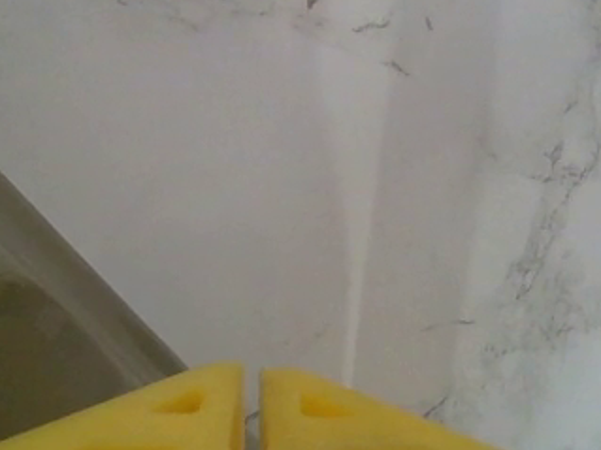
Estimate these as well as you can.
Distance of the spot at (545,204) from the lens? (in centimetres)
25.3 cm
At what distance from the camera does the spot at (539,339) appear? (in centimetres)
23.7 cm
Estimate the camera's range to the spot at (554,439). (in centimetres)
23.8 cm
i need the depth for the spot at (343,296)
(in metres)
0.165 m
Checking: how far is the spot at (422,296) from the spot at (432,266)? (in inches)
0.4 in
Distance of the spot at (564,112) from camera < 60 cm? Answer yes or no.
Yes
